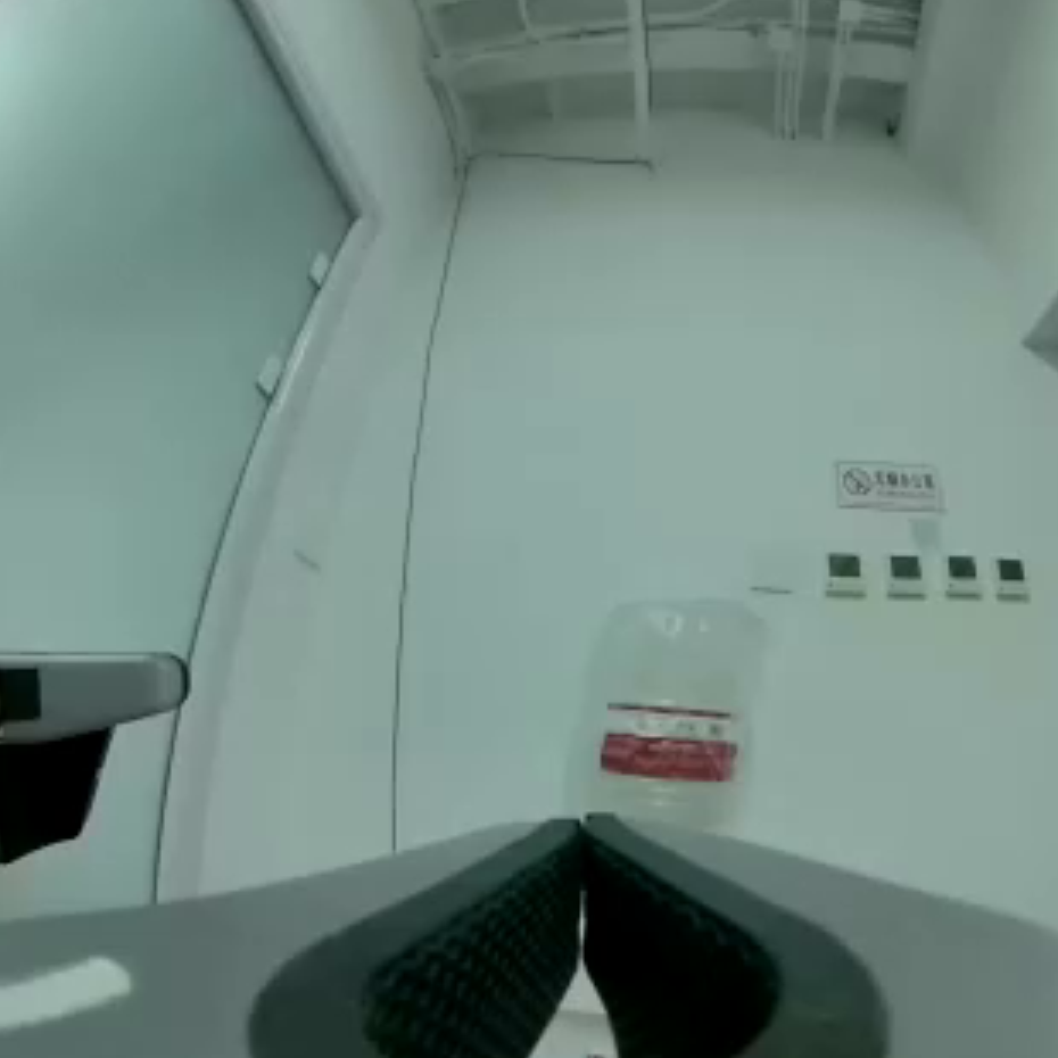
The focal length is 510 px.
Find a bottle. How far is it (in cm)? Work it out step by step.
Position in the image: (677, 697)
Endpoints: (589, 696), (748, 720)
Apparent size = √((748 − 589)² + (720 − 696)²) = 161 px
True size ≈ 24.7 cm
Distance = focal length × true size ÷ apparent size = 510 × 24.7 ÷ 161 = 78.2 cm
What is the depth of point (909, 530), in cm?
103.0
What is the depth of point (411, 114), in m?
1.356
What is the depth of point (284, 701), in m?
1.019
